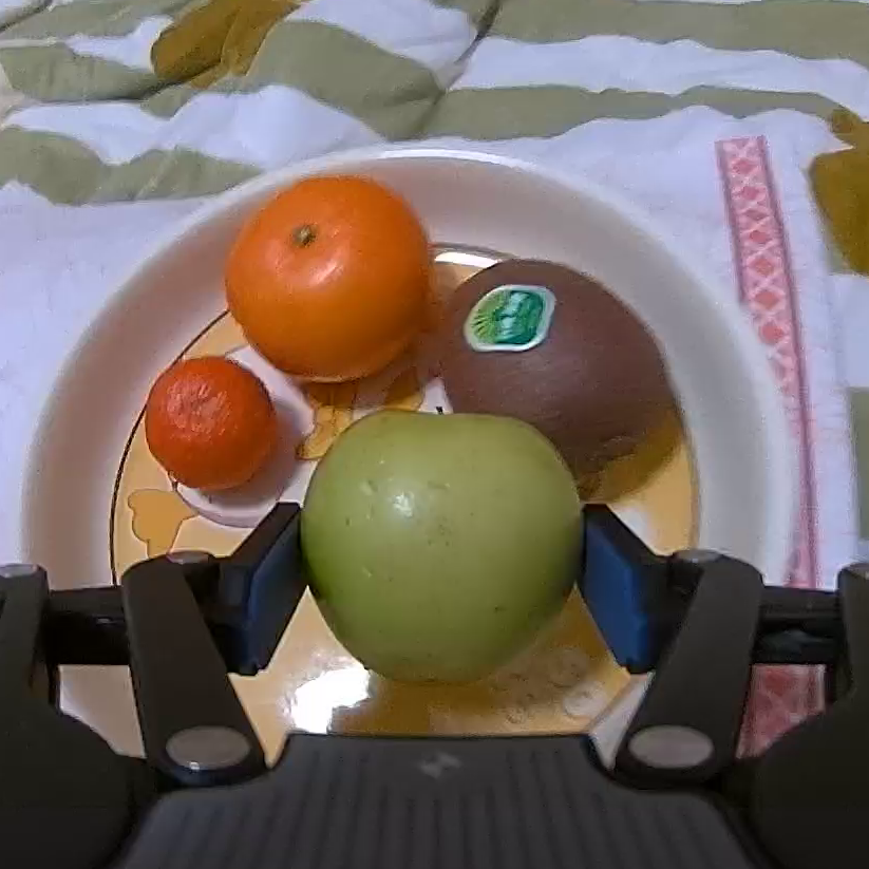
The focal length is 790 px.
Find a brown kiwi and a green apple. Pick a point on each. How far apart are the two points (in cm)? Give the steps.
Brown kiwi: pixel (588, 382), depth ≈ 17.5 cm
Green apple: pixel (441, 525), depth ≈ 11.5 cm
Offset across the image ≈ 3.8 cm
Depth offset = 17.5 - 11.5 = 6.0 cm
Straight-line distance = √(offset across the image² + depth offset²) = √(3.8² + 6.0²) = 7.1 cm
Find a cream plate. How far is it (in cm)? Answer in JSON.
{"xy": [101, 506], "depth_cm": 21.1}
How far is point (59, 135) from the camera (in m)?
0.62
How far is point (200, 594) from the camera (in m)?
0.10
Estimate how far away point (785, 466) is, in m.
0.17
